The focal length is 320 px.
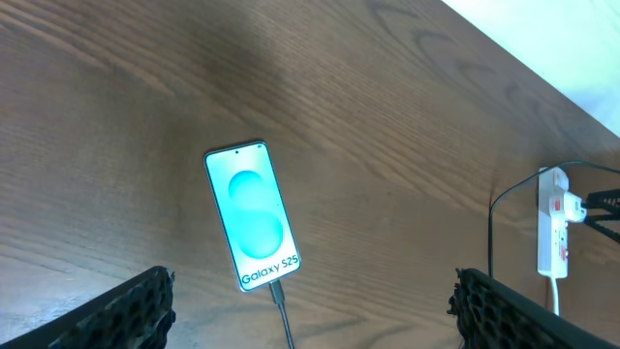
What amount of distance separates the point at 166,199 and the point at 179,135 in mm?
65

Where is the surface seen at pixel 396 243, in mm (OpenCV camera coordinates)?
(113, 92, 425)

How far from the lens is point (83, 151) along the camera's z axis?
0.900 ft

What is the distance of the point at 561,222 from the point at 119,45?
2.397 feet

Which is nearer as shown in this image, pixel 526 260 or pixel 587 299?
pixel 526 260

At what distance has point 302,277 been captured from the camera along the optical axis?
1.163 ft

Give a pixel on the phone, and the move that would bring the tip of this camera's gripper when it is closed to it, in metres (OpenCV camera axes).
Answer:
(253, 215), offset (-0.061, 0.008, 0.233)

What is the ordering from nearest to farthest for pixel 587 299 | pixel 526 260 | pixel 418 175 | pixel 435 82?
pixel 418 175 < pixel 435 82 < pixel 526 260 < pixel 587 299

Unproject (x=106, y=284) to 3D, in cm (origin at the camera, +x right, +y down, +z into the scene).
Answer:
(-17.8, 9.4, 26.9)

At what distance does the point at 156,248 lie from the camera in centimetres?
29.1

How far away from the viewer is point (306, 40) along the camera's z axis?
0.40 meters

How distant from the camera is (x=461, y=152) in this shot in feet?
1.69

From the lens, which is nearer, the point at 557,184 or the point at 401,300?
the point at 401,300

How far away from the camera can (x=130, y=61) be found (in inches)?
11.89

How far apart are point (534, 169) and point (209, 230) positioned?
0.62 metres

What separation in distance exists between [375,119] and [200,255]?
0.28 m

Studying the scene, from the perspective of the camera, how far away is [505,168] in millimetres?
567

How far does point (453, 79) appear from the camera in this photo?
0.53 metres
